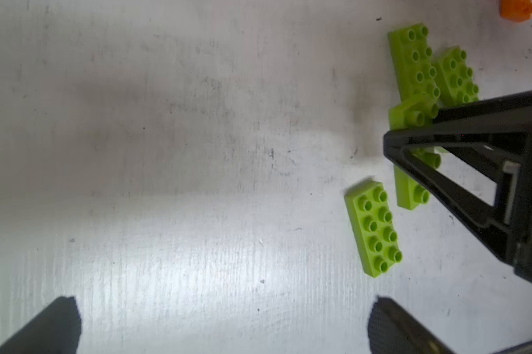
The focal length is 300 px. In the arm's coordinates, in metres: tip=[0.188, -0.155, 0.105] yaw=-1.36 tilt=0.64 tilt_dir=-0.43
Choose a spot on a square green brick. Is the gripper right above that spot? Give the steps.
Square green brick: pixel (409, 47)
Going straight down, the gripper lands at: (161, 237)
Error right in the image ≈ 0.196 m
Error up in the image ≈ 0.129 m
Image right, in the arm's axes = (cos(yaw), sin(yaw)) = (cos(-1.36), sin(-1.36)) = (0.209, -0.978)
Image up, in the arm's axes = (-sin(yaw), cos(yaw)) = (0.978, 0.209)
Move = error right * image right + error up * image up = 0.196 * (0.209, -0.978) + 0.129 * (0.978, 0.209) = (0.167, -0.165) m
Target = tip + move = (0.188, -0.155) + (0.167, -0.165) = (0.355, -0.320) m
Length of the move = sqrt(0.167^2 + (-0.165)^2) = 0.235 m
Lined up (within 0.02 m)? 0.235 >= 0.02, so no
